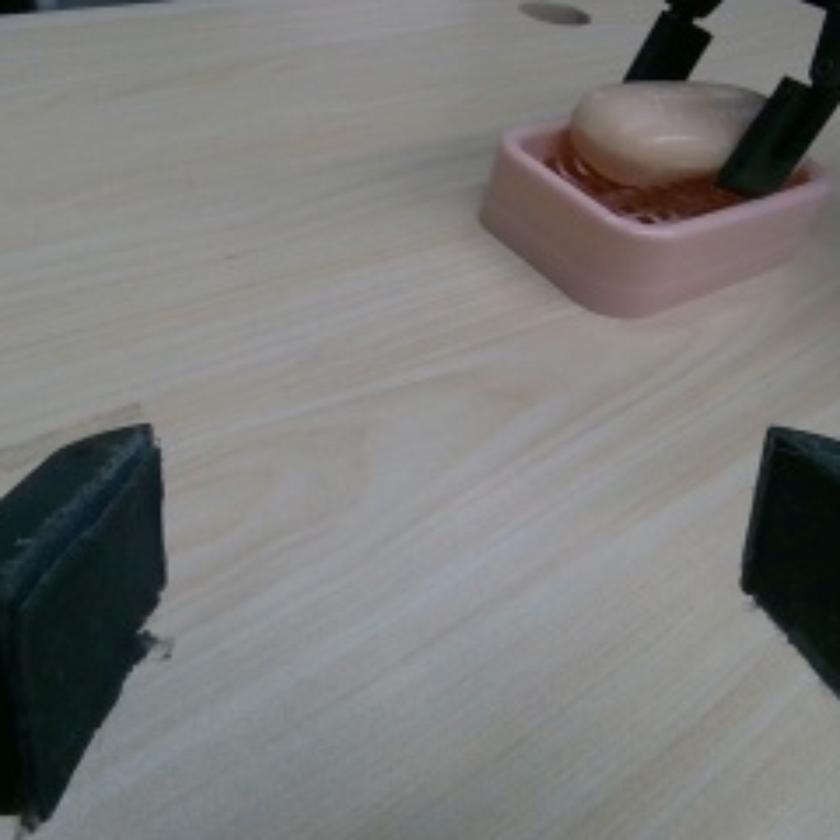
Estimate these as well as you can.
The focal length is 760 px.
**The peach-coloured oval soap bar would vanish from the frame earliest under a pan in which direction, right or left?**
left

**If a hook dragged the peach-coloured oval soap bar horizontally until it lined up with the picture's centre, would it move left or right?**
left

